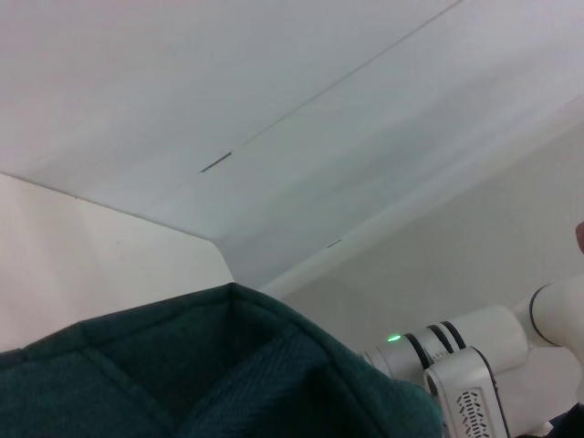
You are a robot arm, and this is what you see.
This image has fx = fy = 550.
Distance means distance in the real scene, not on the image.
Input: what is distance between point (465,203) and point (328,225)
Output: 50.1 cm.
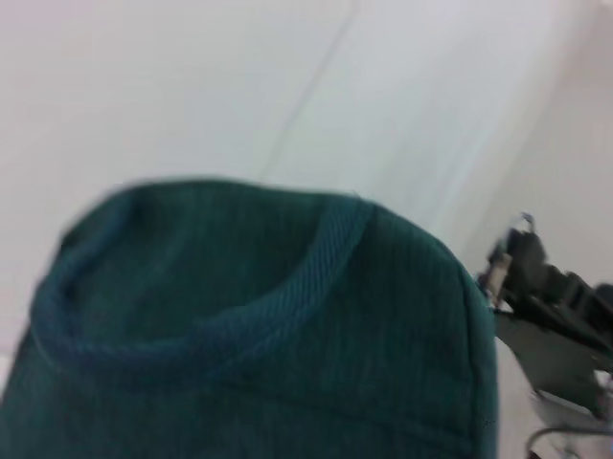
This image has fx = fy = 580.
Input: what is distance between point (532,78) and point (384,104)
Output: 63.4 cm.
